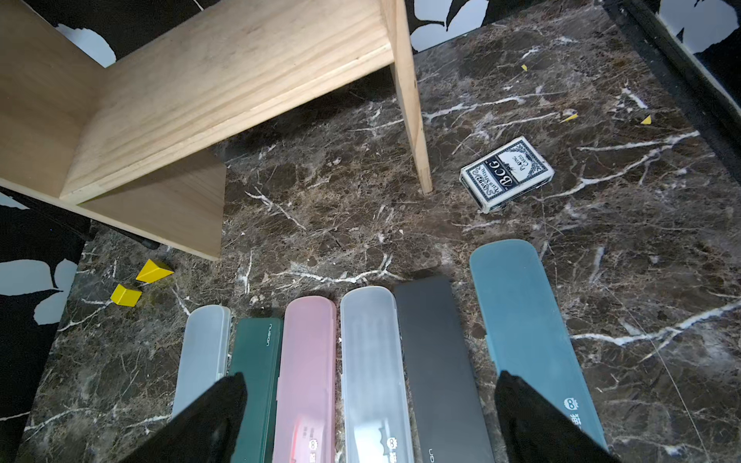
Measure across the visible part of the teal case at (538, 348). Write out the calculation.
Actual size: about 7.7 cm
Opposite edges: (495, 364), (569, 338)
Apparent size = sqrt((569 - 495)^2 + (364 - 338)^2) = 78 px
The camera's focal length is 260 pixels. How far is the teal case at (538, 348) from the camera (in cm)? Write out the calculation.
Distance = focal length * actual size / apparent size = 260 * 7.7 / 78 = 25.7 cm
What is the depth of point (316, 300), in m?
0.368
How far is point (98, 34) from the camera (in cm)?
43.2
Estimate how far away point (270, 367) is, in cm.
34.7
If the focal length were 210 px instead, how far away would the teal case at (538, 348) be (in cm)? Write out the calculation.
Distance = focal length * actual size / apparent size = 210 * 7.7 / 78 = 20.7 cm
